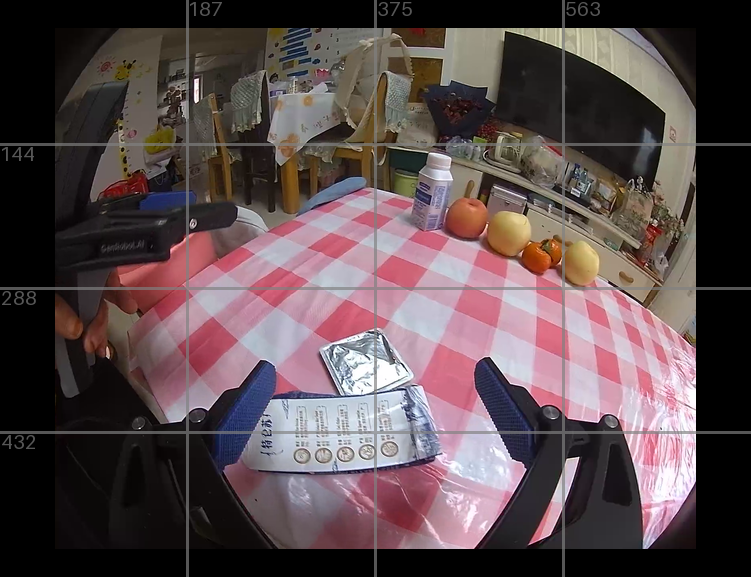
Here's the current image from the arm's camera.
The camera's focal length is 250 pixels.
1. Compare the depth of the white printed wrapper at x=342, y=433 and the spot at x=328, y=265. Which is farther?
spot at x=328, y=265
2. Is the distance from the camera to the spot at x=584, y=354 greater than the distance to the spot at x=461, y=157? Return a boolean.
False
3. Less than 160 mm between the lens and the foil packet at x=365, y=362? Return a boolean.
False
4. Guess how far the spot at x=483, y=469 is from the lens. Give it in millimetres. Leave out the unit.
144
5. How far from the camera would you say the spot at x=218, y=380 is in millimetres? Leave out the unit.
180
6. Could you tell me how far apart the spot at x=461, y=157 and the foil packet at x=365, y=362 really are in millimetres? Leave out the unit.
1381
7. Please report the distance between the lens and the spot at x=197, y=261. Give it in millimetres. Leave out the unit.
292
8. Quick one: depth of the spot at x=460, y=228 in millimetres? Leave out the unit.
399
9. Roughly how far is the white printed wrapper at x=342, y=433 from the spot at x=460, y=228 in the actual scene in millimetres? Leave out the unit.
368
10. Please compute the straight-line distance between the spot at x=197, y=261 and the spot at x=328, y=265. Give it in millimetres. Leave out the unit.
203
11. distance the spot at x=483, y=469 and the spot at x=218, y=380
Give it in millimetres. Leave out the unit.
238
